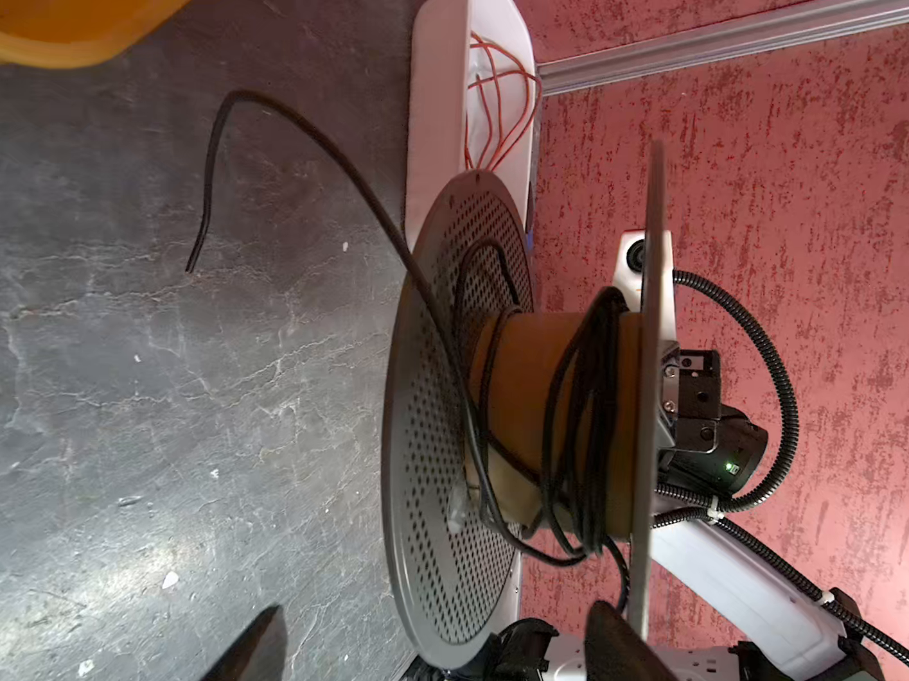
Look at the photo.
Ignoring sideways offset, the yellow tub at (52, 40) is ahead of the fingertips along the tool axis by 10.5 centimetres.
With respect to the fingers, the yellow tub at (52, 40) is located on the left.
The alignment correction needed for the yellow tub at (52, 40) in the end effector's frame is 11.7 centimetres left and 11.6 centimetres up.
